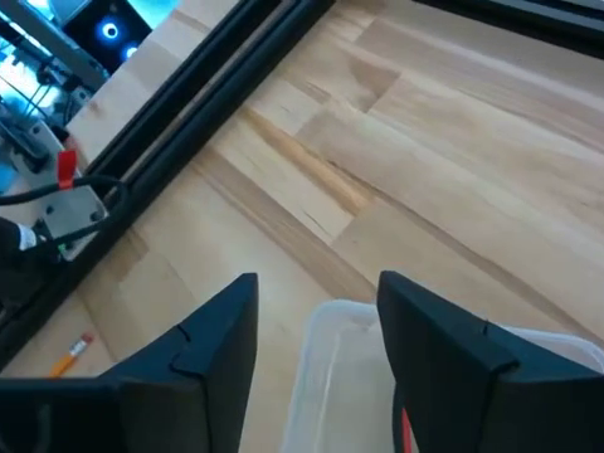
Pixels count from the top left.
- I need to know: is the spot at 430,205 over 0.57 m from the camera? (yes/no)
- No
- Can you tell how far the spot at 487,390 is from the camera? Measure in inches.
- 2.5 in
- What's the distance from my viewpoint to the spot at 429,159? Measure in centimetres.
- 26.1 cm
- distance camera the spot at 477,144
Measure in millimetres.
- 253 mm
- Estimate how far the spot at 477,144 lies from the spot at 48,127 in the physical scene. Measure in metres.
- 0.403 m
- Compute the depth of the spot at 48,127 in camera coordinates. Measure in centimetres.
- 41.1 cm
